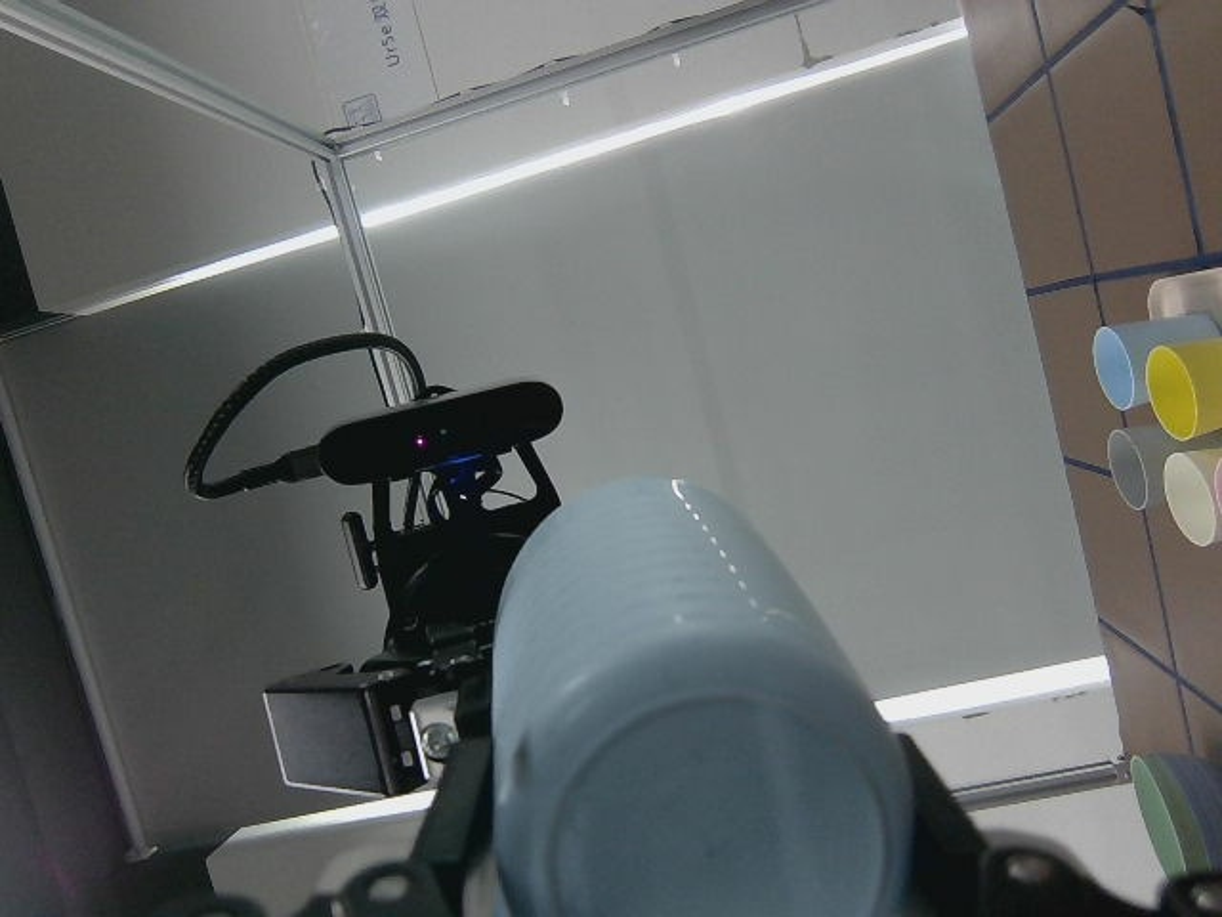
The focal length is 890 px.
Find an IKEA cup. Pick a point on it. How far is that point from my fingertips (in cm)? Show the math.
Where the fingertips would meet: at (680, 778), depth ~ 16.0 cm
IKEA cup: at (1180, 371), depth ~ 67.3 cm
Ahead = object depth - fingertip depth = 67.3 - 16.0 = 51.3 cm
Right of the fingertips ~ 41.9 cm
Down from the fingertips ~ -12.4 cm
Total distance = sqrt(ahead**2 + right**2 + down**2) = sqrt(51.3**2 + 41.9**2 + (-12.4)**2) = 67.4 cm
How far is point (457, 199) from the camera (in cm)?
241.3
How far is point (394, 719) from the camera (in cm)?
22.2
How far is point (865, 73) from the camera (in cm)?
221.6
